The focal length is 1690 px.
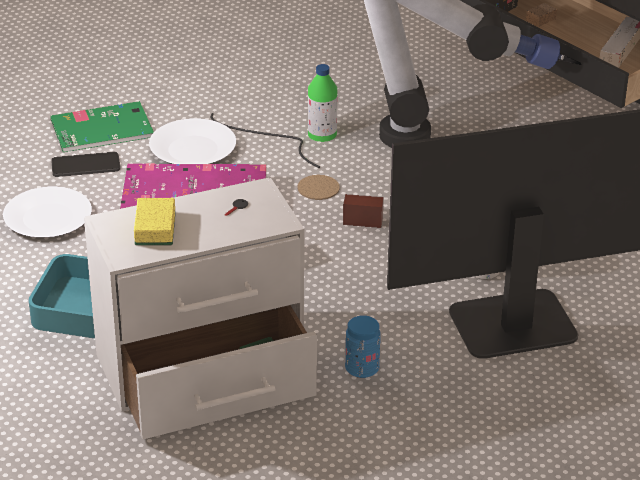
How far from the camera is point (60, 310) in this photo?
323.5 centimetres

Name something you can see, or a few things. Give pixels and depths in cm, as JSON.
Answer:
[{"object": "phone", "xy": [85, 164], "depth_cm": 372.5}, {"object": "sponge", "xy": [154, 221], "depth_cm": 296.3}]

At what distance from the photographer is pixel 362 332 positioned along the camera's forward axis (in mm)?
3106

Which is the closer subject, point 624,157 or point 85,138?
point 624,157

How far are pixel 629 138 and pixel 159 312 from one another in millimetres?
912

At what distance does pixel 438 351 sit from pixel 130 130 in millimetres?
1001

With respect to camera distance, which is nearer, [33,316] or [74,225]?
[33,316]

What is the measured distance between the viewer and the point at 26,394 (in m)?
3.122

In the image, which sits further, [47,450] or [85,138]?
[85,138]

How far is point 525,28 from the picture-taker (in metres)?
3.856

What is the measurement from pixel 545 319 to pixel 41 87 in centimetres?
140.4

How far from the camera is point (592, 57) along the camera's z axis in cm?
373.0

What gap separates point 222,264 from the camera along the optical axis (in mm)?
2964

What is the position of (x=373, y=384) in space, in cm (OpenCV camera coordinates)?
(10.0, 26.9, 315.1)

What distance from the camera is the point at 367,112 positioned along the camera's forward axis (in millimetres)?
3924

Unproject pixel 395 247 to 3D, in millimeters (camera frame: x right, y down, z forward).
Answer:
(138, 14, 3103)

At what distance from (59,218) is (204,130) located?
1.454 feet

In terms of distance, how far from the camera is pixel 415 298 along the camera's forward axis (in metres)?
3.361
